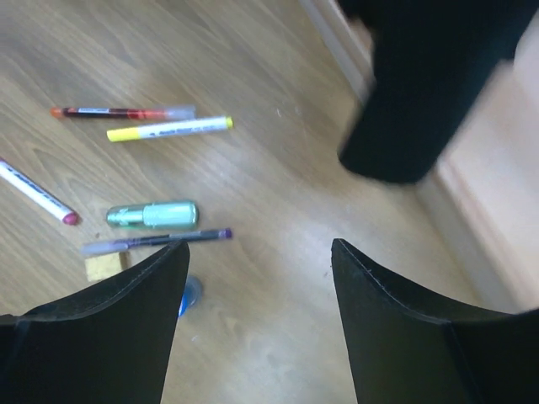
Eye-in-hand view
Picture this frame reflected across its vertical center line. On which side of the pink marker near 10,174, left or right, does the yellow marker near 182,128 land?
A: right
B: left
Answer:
B
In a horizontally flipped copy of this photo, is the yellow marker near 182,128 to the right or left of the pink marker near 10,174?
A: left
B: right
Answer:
A
